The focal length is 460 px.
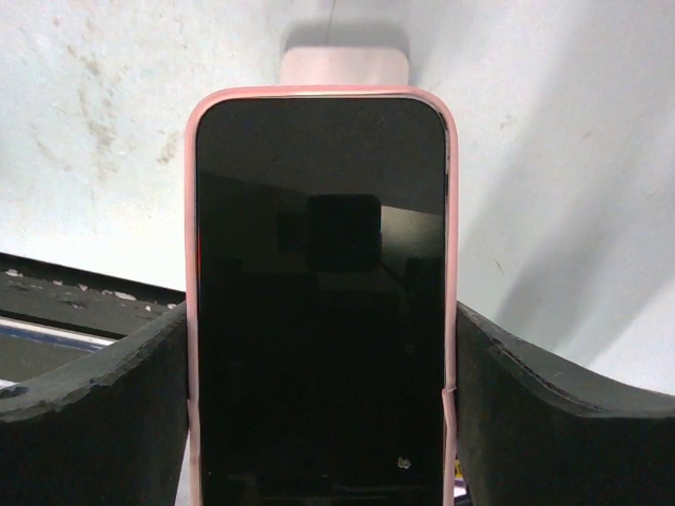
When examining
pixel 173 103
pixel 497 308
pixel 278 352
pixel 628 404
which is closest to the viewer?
pixel 628 404

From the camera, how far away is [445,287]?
128mm

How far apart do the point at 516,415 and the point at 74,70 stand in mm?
264

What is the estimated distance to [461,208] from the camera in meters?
0.282

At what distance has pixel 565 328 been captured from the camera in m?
0.337

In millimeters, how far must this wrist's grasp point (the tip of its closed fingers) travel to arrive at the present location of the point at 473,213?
167

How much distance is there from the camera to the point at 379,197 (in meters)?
0.125

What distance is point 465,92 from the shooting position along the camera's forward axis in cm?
24.3

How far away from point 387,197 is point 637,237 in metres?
0.245

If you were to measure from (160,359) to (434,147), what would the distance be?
8.9 cm

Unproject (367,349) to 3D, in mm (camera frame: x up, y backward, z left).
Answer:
(-27, -127, -8)

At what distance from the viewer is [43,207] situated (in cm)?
28.3

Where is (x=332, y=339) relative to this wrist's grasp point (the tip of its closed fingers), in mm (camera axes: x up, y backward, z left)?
(-6, 23, -4)

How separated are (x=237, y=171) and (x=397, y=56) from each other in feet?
0.469

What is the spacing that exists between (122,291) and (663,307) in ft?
1.264

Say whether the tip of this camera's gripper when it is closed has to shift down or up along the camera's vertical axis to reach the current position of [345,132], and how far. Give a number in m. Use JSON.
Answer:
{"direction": "up", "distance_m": 0.051}

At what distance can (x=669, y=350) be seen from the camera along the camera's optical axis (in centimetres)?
35.0

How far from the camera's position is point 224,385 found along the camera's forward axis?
4.91 inches

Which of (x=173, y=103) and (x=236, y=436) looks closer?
(x=236, y=436)

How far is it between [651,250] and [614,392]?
0.903 feet

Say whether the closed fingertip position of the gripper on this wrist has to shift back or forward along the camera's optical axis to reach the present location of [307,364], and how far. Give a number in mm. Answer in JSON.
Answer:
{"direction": "back", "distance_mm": 23}

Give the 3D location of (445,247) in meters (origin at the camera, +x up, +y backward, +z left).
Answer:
(0.002, -0.127, -0.030)

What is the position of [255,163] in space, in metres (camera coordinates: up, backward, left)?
(0.024, -0.122, 0.022)

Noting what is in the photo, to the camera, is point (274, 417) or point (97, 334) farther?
point (97, 334)

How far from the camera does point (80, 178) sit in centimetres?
27.2

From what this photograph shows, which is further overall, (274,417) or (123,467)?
(274,417)

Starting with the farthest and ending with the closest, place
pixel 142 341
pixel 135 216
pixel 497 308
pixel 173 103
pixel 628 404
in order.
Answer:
pixel 497 308 → pixel 135 216 → pixel 173 103 → pixel 142 341 → pixel 628 404
